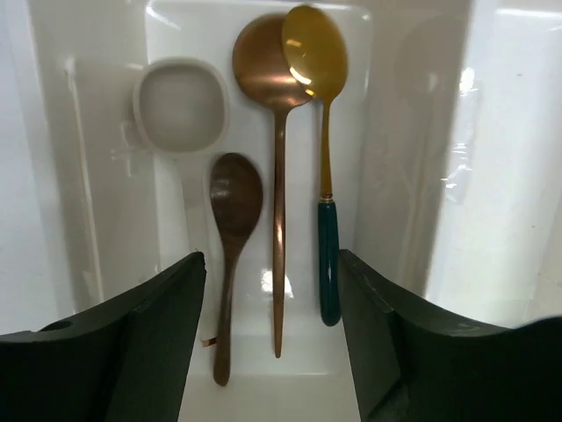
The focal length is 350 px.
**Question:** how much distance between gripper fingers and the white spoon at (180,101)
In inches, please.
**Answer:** Around 3 inches.

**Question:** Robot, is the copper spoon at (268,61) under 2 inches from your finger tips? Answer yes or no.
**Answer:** No.

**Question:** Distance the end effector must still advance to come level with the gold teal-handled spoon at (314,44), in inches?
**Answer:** Around 4 inches.

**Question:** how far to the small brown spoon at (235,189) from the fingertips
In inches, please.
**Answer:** Around 2 inches.

